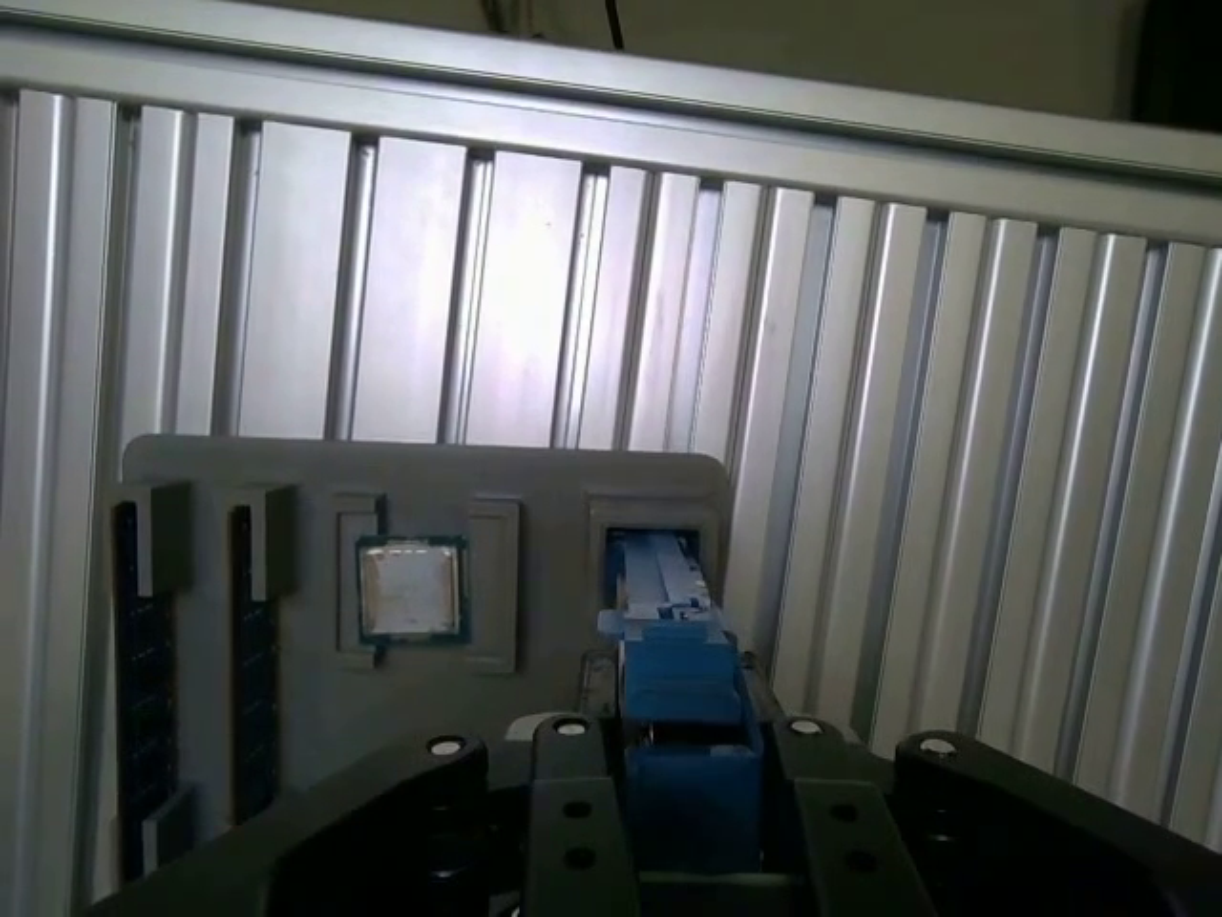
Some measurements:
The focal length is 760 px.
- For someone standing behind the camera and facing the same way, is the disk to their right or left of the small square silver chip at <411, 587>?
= right
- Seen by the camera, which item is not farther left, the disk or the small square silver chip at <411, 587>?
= the disk
